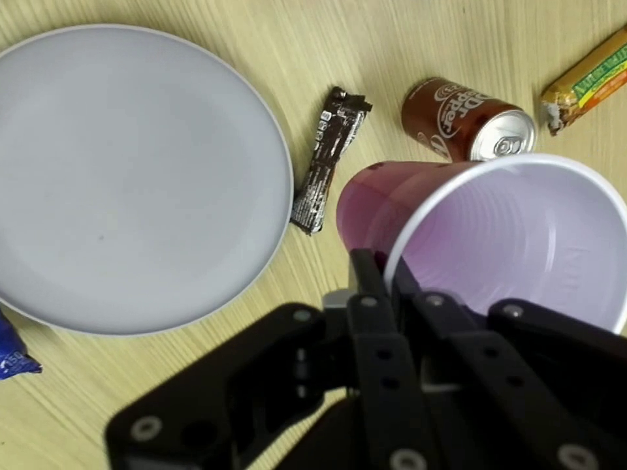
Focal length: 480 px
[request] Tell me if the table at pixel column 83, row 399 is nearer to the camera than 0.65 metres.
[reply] yes
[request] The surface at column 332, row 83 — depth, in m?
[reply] 0.394 metres
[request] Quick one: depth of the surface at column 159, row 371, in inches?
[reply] 19.2 inches
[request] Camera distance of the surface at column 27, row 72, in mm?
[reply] 317 millimetres
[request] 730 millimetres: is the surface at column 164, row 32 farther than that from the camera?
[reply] no
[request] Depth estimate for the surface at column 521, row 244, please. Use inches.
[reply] 8.5 inches
